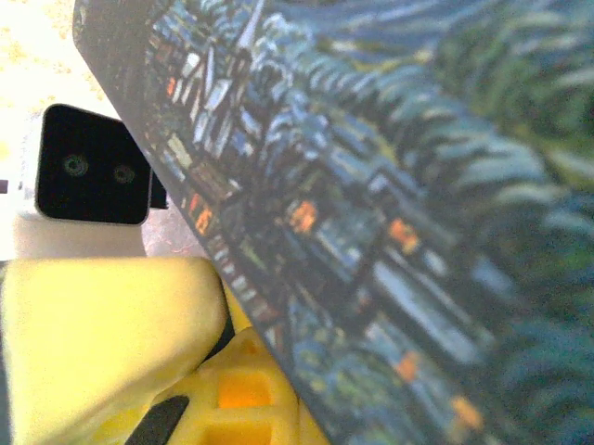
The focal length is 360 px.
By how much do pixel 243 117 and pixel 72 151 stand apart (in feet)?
0.341

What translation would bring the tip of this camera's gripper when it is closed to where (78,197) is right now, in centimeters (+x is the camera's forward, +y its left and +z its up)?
(4.4, 8.5, 4.4)

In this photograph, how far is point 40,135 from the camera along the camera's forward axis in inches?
5.13

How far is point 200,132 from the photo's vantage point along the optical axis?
7.3 cm

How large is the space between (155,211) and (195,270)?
329 millimetres

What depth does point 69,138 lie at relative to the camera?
0.447 feet

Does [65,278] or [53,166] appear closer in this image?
[65,278]

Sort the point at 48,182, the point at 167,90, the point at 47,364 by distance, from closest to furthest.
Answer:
the point at 47,364, the point at 167,90, the point at 48,182

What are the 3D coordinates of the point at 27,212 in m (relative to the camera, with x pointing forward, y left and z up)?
(0.128, 0.098, 0.002)

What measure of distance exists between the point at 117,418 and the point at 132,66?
0.080 metres

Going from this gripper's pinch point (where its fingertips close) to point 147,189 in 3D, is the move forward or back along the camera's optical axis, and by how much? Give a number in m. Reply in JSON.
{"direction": "forward", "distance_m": 0.065}

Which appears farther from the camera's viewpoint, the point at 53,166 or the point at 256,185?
the point at 53,166

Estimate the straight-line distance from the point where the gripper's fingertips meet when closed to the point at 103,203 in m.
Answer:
0.103

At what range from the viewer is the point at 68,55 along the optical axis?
53.5 centimetres

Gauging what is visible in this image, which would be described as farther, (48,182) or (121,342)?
(48,182)

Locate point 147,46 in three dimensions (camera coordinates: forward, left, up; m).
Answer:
(0.088, 0.038, 0.042)

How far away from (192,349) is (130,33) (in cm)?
8.2

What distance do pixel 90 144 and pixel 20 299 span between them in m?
0.096

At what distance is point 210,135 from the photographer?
7.1 cm

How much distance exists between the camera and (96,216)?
0.466 feet

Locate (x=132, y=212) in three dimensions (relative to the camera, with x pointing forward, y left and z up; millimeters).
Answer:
(153, 71, 3)

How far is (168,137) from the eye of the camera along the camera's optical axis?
0.080 meters

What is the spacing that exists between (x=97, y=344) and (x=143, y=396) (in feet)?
0.041

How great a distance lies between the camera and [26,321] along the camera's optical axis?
0.203ft

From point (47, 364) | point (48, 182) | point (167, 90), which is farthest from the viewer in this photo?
point (48, 182)

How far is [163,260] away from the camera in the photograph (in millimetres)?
70
